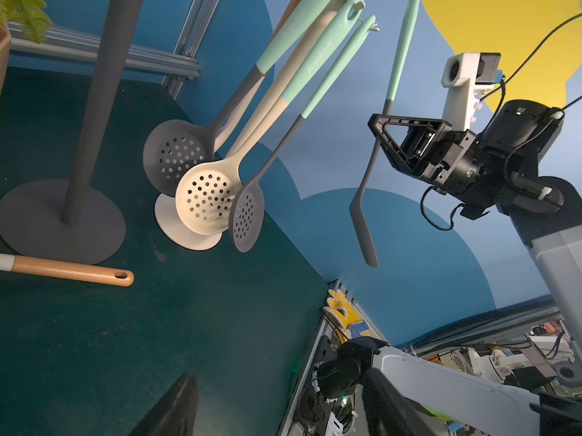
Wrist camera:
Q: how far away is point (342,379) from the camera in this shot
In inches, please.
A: About 16.1 inches.
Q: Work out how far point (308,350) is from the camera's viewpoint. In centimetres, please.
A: Looks like 51.3 centimetres.
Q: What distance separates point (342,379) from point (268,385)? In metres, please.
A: It comes to 0.130 metres.
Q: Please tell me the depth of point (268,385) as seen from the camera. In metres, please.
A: The camera is 0.407 metres from point (268,385).
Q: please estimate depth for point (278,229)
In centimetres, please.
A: Approximately 67.1 centimetres.
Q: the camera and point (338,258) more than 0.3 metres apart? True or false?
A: true
